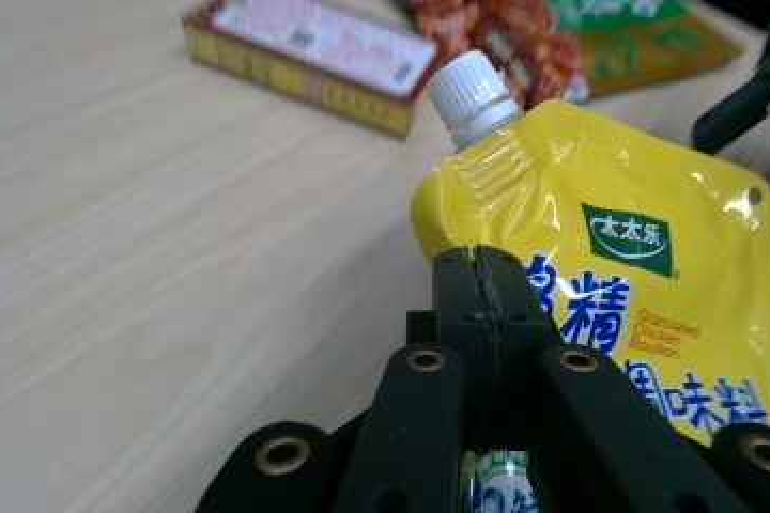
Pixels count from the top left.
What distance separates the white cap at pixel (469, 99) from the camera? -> The camera is 13.9 cm from the white cap at pixel (469, 99).
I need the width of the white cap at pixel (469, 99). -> The white cap at pixel (469, 99): about 2.1 cm.
